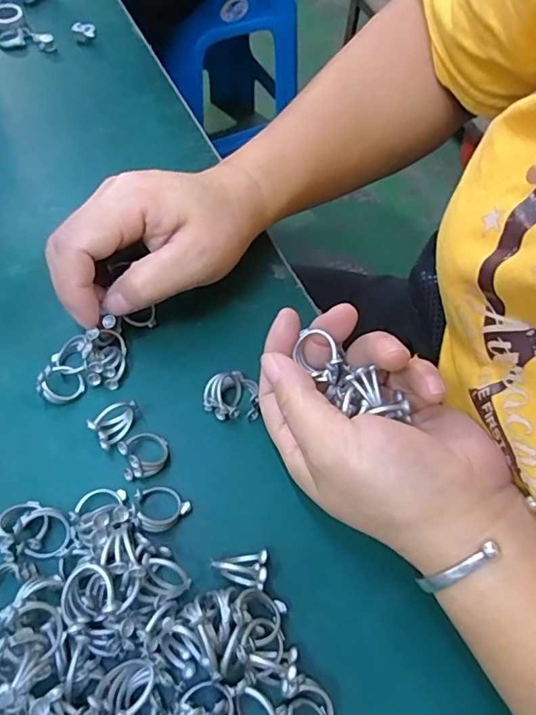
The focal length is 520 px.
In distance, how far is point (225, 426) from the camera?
263mm

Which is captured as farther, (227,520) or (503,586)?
(227,520)

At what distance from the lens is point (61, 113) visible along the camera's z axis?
37.6 centimetres

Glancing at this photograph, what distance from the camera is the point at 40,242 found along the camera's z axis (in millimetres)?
316

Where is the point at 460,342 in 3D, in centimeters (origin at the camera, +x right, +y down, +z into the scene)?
(8.9, -0.7, 24.0)

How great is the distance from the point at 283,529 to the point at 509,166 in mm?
187

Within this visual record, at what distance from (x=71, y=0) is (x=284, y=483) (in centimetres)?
45.3

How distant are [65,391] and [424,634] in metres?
0.20

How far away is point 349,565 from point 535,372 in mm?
115

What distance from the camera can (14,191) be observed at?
1.095ft

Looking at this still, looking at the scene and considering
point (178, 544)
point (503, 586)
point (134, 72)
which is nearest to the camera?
point (503, 586)

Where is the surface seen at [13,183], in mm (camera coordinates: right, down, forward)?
(-165, -113, 337)

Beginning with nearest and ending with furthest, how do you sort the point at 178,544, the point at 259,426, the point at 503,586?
1. the point at 503,586
2. the point at 178,544
3. the point at 259,426

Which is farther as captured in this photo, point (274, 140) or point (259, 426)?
point (274, 140)

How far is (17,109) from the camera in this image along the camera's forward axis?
37.3 cm

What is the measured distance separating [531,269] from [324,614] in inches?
6.43

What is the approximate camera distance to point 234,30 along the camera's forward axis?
1.00 m

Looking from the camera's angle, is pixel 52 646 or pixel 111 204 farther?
pixel 111 204

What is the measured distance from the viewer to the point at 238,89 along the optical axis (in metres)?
1.43

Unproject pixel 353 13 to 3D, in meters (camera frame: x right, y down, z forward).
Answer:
(0.249, -1.000, 1.508)

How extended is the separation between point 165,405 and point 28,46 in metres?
0.34

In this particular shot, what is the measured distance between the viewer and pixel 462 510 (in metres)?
0.19

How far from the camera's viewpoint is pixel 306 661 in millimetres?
216
